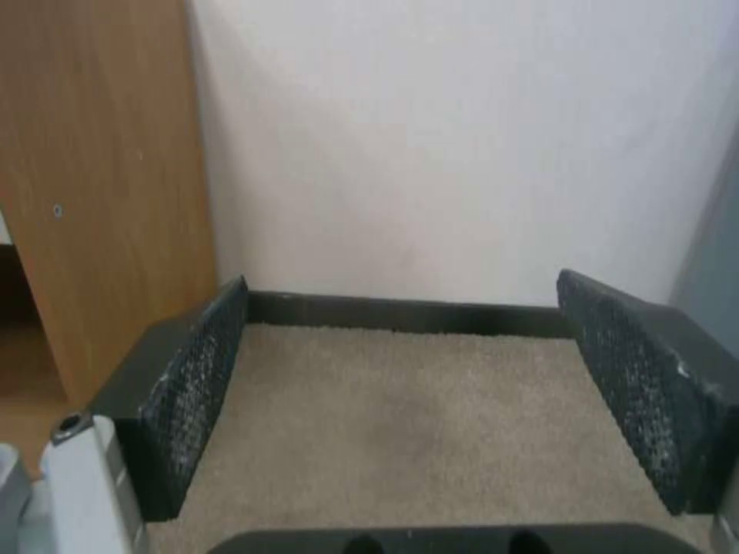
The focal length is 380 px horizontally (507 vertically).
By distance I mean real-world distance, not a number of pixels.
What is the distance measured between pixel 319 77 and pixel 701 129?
0.57 meters

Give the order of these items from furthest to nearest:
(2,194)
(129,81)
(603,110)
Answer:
1. (603,110)
2. (129,81)
3. (2,194)

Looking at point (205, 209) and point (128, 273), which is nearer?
point (128, 273)

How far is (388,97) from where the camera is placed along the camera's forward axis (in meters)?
0.55

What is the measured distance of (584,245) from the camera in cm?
63.4

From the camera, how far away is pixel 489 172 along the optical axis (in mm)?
586

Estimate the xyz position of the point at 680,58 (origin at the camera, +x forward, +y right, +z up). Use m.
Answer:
(0.515, 0.433, 0.228)

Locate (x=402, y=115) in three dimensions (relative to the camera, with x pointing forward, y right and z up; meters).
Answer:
(0.556, 0.047, 0.180)

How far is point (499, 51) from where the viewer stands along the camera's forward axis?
20.32 inches

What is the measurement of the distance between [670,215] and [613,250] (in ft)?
0.31

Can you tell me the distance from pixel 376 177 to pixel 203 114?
0.28 m

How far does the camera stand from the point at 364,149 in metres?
0.58

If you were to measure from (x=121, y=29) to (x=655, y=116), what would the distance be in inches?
27.62

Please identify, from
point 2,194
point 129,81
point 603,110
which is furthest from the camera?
point 603,110

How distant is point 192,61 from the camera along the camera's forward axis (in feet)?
1.75

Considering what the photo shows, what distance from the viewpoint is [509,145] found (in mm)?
567

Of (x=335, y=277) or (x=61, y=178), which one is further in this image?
(x=335, y=277)

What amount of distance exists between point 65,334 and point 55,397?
8.16 inches

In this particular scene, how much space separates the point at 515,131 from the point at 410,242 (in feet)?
0.68

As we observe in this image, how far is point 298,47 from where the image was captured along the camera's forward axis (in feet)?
1.73

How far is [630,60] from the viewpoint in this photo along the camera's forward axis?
0.52 m

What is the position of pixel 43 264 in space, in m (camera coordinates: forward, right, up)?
(0.308, -0.275, 0.007)
